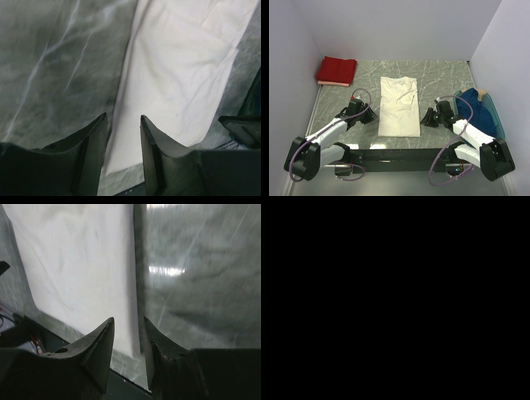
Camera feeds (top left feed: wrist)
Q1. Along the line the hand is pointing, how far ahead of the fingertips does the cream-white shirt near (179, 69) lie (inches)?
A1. 3.7 inches

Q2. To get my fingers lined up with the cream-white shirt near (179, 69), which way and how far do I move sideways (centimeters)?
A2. right by 7.4 centimeters

